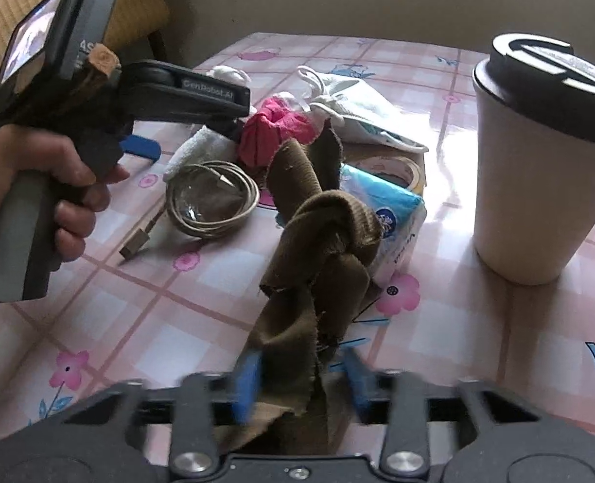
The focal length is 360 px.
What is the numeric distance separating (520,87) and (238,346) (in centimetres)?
17.3

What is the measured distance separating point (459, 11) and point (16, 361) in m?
1.188

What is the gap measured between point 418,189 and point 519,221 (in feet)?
0.272

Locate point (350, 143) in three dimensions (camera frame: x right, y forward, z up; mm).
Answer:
(41, 275, 77)

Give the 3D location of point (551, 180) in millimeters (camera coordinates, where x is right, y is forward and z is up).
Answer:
(101, 118, 27)

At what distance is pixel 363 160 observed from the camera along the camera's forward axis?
0.251 m

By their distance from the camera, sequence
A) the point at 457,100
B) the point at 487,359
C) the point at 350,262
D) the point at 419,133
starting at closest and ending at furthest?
the point at 350,262
the point at 487,359
the point at 419,133
the point at 457,100

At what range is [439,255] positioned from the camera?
20.1 centimetres

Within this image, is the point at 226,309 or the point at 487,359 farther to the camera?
the point at 226,309

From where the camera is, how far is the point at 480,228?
0.606 feet

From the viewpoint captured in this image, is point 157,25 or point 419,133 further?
point 157,25

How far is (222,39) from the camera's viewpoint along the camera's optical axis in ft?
3.747

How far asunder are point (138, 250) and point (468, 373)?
217 millimetres

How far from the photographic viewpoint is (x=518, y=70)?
10.4cm

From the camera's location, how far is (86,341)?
0.186 meters

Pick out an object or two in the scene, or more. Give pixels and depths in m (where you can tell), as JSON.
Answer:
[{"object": "brown knotted cloth", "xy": [322, 250], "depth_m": 0.116}, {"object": "towel", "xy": [195, 150], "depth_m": 0.257}, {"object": "tissue pack", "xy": [394, 220], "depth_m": 0.179}, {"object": "tape roll", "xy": [394, 169], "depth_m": 0.247}, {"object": "white lidded cup", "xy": [545, 162], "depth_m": 0.114}, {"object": "coiled cable", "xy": [210, 201]}]

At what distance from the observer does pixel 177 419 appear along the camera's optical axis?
0.066 m

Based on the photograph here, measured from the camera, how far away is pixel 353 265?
0.117 m
